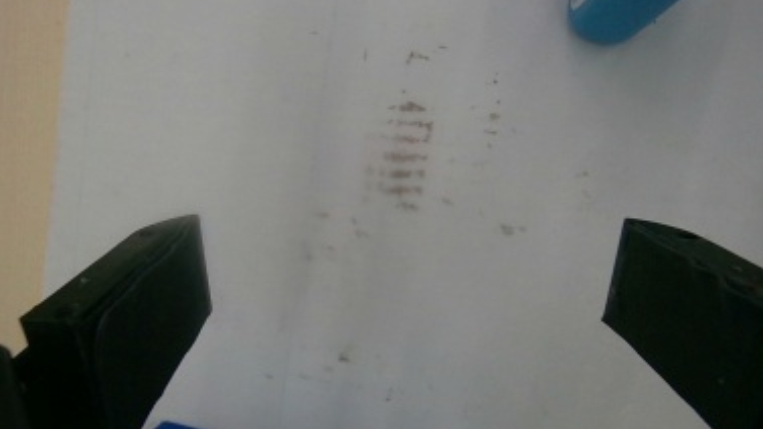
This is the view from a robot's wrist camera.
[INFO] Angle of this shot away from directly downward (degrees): 6
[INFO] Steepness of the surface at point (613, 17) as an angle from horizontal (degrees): 88
